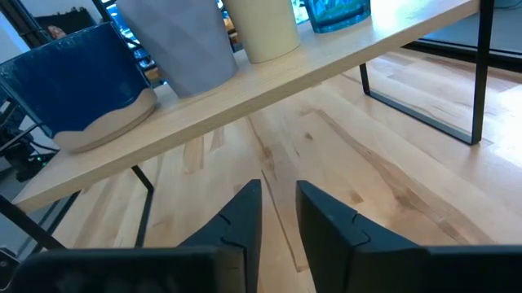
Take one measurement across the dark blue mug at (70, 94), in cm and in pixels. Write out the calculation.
True size ≈ 9.8 cm
Opposite edges: (29, 115), (135, 62)
Size in pixels = √((135 - 29)² + (115 - 62)²) = 119 px
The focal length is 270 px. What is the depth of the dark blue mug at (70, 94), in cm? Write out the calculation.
Distance = focal length · true size / size in pixels = 270 · 9.8 / 119 = 22.2 cm
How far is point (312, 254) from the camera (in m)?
0.089
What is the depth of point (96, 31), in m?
0.218
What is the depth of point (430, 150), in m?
0.288
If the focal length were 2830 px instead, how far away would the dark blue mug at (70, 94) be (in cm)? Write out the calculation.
Distance = focal length · true size / size in pixels = 2830 · 9.8 / 119 = 233.1 cm
